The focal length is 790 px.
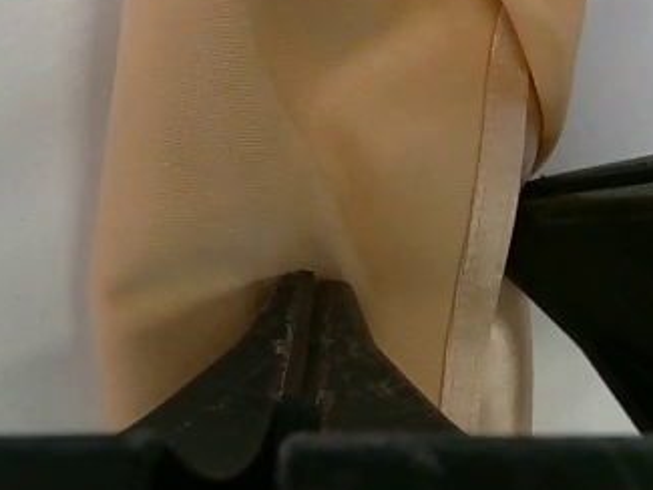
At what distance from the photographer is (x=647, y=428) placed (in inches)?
5.23

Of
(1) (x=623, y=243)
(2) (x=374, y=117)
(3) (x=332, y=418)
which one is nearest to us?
(3) (x=332, y=418)

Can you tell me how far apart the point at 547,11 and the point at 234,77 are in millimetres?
62

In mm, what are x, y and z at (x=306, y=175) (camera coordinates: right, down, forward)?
(-3, -13, 141)

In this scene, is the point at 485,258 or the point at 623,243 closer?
the point at 623,243

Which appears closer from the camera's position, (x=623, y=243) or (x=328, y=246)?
(x=623, y=243)

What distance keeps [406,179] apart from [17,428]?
0.08 metres

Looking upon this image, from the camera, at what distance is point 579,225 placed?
0.13 metres

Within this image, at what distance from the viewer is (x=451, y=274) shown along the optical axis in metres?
0.15

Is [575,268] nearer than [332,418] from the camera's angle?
No

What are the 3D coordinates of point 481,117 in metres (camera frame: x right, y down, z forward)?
(0.029, -0.024, 0.145)

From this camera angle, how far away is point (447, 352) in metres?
0.16

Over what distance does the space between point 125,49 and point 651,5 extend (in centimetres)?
12.0

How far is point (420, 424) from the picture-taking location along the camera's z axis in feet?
0.26

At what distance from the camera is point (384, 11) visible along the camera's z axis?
137mm

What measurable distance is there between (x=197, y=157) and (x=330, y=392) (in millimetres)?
57

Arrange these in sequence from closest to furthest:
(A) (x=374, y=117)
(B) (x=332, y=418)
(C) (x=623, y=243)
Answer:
(B) (x=332, y=418), (C) (x=623, y=243), (A) (x=374, y=117)

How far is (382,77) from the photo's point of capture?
0.14 meters

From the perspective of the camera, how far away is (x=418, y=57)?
0.14m

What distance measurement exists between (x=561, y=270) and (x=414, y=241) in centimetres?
2.8

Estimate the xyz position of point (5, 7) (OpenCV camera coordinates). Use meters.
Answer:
(-0.050, -0.037, 0.120)

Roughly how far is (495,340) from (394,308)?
0.100ft

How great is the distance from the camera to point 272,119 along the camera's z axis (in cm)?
13.6
